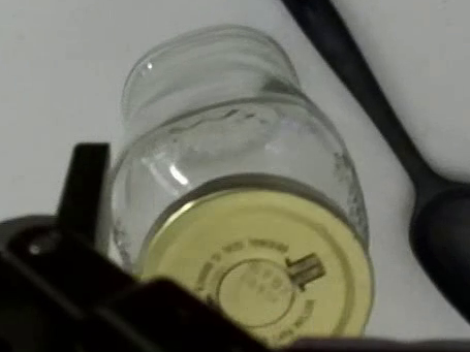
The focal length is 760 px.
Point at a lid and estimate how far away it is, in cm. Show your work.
Pixel: (252, 243)
Endpoints: (176, 207), (369, 309)
Size in pixels = √((369 − 176)² + (309 − 207)²) = 218 px
Physical size ≈ 6.0 cm
Depth = focal length × physical size / size in pixels = 760 × 6.0 / 218 = 20.9 cm
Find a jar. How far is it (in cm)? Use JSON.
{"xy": [235, 196], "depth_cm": 20.5}
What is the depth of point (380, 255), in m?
0.40
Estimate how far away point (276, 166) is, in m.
0.22
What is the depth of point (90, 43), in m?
0.37
